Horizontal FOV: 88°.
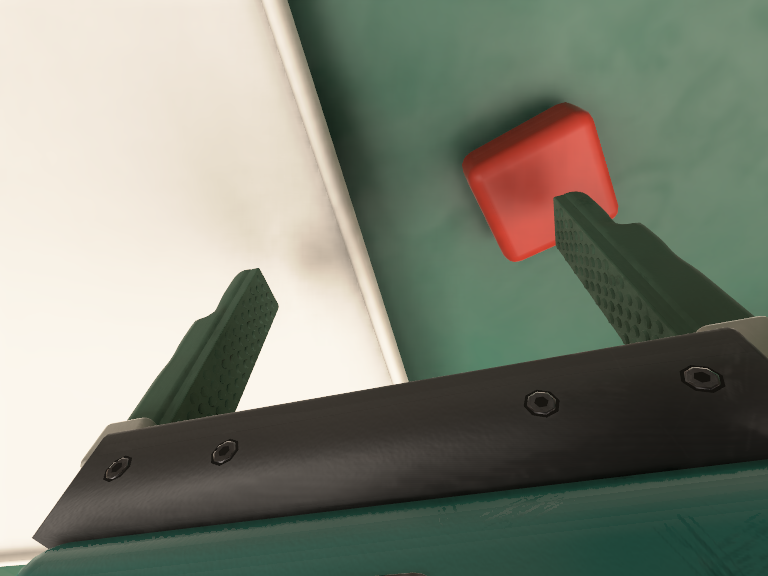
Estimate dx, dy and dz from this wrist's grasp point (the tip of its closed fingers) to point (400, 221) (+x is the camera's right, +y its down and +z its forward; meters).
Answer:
(0.001, -0.021, 0.046)

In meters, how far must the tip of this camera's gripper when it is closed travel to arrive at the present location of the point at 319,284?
0.056

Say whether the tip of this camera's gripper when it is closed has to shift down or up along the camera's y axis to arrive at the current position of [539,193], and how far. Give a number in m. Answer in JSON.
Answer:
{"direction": "up", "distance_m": 0.026}

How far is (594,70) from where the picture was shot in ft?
0.522

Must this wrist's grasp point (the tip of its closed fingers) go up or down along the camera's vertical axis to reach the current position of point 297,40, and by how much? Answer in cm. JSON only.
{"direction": "up", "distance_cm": 7.6}

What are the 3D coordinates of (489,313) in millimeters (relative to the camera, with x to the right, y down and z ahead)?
(60, 15, 228)

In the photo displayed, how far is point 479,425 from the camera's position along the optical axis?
5.7cm

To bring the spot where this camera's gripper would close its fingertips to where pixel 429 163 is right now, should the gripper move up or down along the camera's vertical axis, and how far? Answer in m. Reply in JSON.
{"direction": "up", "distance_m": 0.045}

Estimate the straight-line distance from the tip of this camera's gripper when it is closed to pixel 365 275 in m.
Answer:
0.028

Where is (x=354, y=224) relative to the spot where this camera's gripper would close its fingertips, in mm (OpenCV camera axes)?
(-20, -15, 17)

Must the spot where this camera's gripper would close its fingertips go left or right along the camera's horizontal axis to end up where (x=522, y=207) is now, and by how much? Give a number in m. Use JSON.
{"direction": "right", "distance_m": 0.049}

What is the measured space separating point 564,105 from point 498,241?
2.29 inches

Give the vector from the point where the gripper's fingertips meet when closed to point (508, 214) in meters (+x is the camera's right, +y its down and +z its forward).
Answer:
(0.044, -0.018, 0.012)

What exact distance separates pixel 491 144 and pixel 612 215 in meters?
0.058

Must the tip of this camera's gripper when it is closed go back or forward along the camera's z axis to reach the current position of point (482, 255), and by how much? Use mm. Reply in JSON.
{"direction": "forward", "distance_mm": 55}

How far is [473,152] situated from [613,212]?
0.204ft

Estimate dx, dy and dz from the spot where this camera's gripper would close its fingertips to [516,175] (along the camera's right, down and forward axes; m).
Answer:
(0.044, -0.032, 0.003)

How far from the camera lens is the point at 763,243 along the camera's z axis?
0.652ft

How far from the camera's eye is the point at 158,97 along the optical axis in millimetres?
158

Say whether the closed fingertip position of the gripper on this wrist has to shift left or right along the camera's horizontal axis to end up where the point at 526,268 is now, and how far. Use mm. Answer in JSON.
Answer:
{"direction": "right", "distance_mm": 68}
